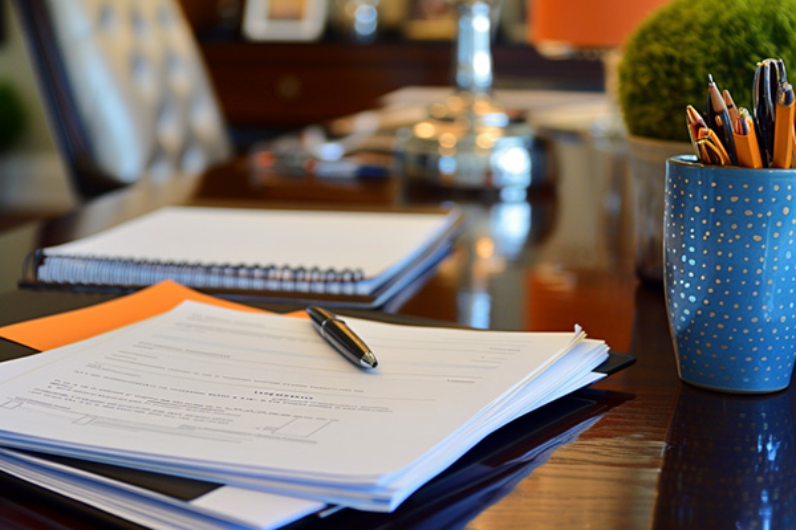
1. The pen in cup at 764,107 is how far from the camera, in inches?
Approx. 28.7 inches.
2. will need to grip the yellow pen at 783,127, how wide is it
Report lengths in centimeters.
Approx. 0.9 centimeters.
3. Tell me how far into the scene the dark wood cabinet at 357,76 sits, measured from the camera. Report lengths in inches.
Approx. 125.5 inches.
